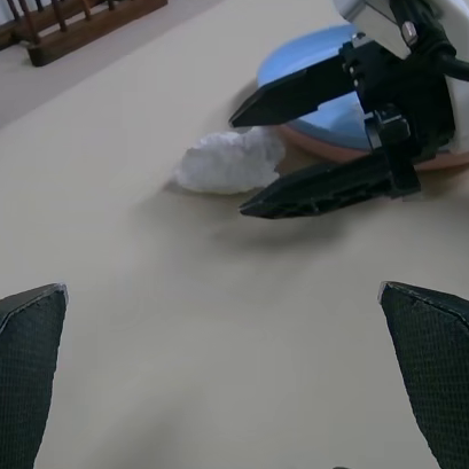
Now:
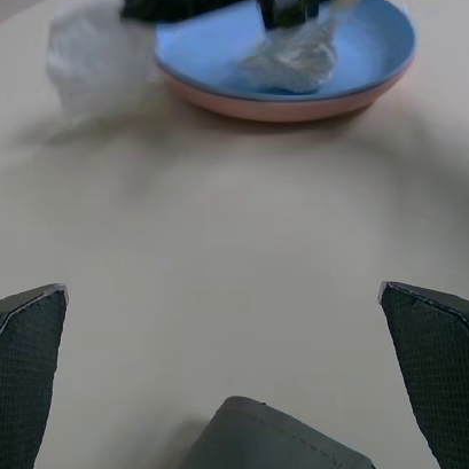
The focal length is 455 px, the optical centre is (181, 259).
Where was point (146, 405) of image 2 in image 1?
[251, 459]
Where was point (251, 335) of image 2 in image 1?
[357, 400]
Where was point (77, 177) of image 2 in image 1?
[188, 221]
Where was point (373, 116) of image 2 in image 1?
out of view
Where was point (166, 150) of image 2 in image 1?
hidden
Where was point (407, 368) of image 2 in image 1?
on the gripper
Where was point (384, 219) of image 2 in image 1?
out of view
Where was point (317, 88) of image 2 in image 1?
hidden
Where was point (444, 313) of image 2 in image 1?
on the gripper
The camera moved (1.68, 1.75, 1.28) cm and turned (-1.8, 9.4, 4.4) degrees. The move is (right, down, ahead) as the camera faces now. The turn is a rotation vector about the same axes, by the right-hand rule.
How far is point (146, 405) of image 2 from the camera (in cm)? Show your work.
Same point in image 1: (251, 459)
Lens distortion: small
Without the rotation = (251, 459) rotated by (1.8, -9.4, -4.4) degrees = (190, 437)
Shift in x = 190 - 146 = 44 px
Pixels from centre = 190 - 181 = 9 px
Depth = (focal length * move right - pixels from centre * move ahead) / shift = (455 * 1.68 - 9 * 1.28) / 44 = (764.4 - 11.52) / 44 = 752.88 / 44 = 17.1 cm
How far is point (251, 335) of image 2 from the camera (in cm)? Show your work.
Same point in image 1: (357, 400)
Lens distortion: small
Without the rotation = (357, 400) rotated by (1.8, -9.4, -4.4) degrees = (284, 368)
Shift in x = 284 - 251 = 33 px
Pixels from centre = 284 - 181 = 103 px
Depth = (focal length * move right - pixels from centre * move ahead) / shift = (455 * 1.68 - 103 * 1.28) / 33 = (764.4 - 131.84) / 33 = 632.56 / 33 = 19.2 cm
